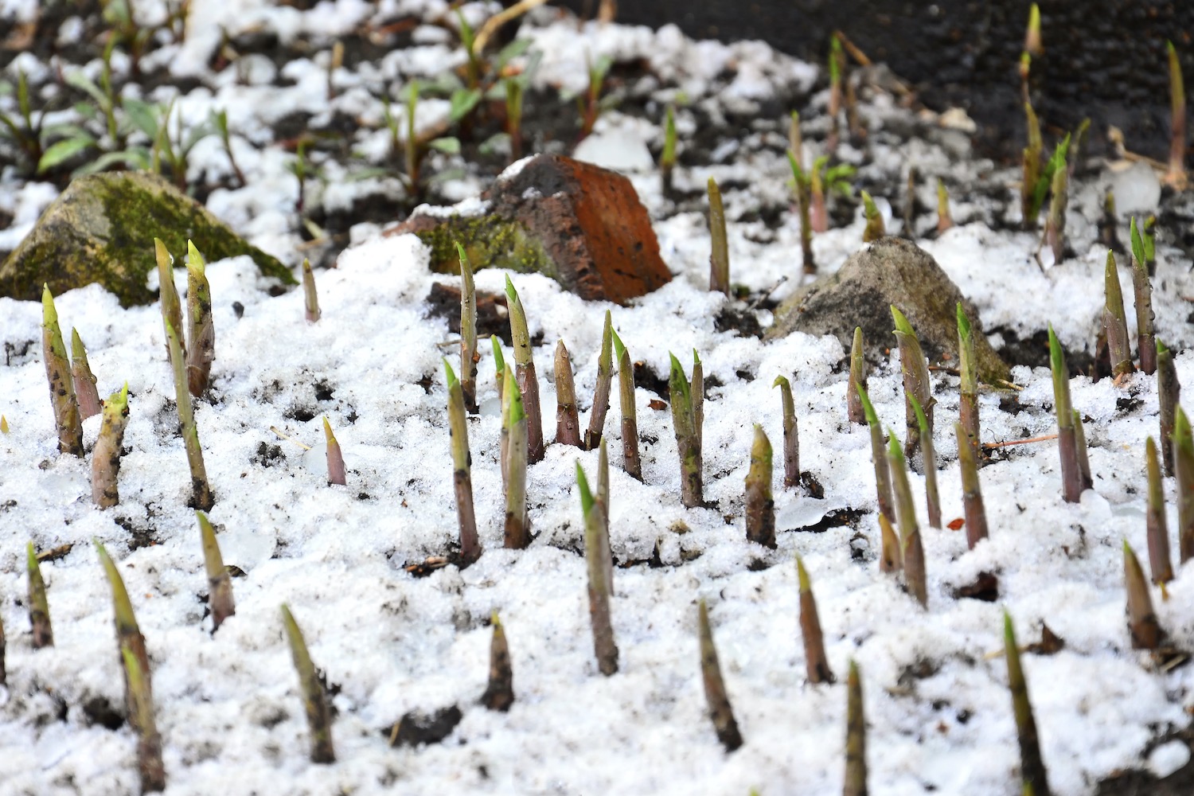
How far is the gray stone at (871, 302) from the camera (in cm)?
341.1
